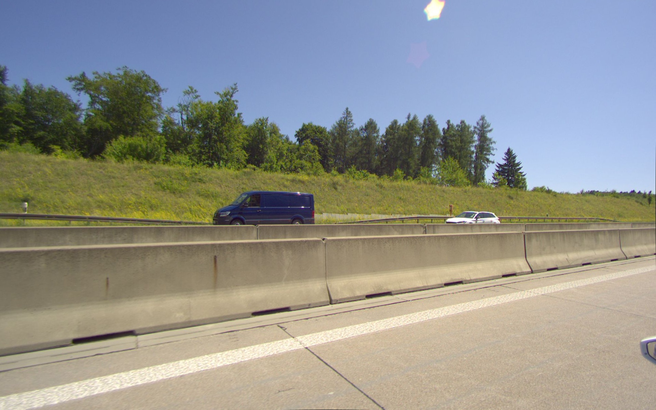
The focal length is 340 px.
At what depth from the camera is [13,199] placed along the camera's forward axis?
22088 millimetres

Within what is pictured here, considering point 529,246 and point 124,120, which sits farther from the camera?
point 124,120

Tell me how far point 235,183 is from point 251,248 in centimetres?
2916

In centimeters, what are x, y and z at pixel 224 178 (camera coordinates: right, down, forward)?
(-1038, -271, 3298)

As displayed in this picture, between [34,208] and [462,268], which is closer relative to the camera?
[462,268]

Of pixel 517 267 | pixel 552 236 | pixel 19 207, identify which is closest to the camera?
pixel 517 267

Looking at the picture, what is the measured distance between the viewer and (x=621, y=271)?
8.42 m

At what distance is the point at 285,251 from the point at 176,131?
6442cm

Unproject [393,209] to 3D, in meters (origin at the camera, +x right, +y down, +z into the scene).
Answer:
(7.04, 0.25, 37.78)

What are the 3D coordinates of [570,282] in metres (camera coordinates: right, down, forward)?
(5.05, 1.52, 7.07)

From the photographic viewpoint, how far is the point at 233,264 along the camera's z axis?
188 inches

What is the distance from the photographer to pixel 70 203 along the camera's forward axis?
913 inches

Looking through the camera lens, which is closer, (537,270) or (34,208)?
(537,270)

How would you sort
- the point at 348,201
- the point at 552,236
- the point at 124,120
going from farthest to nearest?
1. the point at 124,120
2. the point at 348,201
3. the point at 552,236

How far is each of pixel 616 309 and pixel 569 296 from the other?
31.6 inches

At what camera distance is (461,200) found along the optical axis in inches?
1910

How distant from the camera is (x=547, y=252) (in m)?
9.37

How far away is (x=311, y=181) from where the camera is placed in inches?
1507

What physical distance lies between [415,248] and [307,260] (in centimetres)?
241

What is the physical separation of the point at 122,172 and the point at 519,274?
30405mm

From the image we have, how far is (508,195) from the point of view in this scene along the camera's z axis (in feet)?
189

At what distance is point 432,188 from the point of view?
4875cm

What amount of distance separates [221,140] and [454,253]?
164 ft
